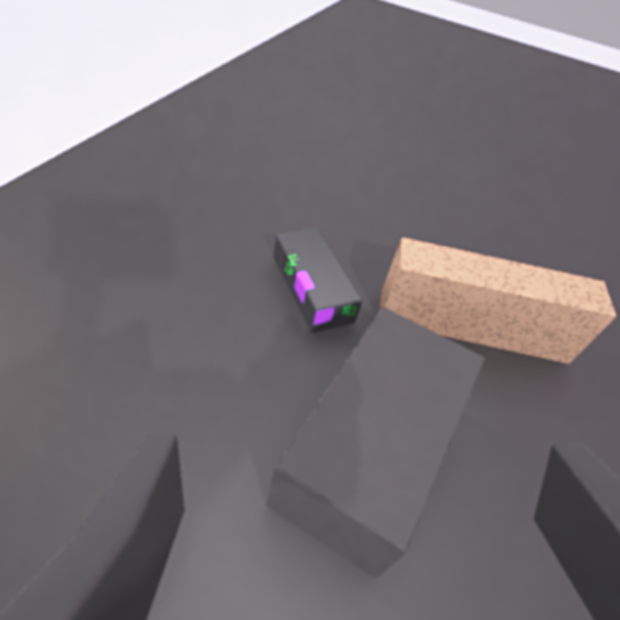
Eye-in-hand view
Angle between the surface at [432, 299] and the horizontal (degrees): 90 degrees
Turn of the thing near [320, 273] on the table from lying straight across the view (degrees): 68 degrees
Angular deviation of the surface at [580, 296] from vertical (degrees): 90 degrees
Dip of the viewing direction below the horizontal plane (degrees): 48 degrees
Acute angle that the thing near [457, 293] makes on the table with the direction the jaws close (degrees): 9 degrees
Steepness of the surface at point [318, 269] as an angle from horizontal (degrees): 0 degrees
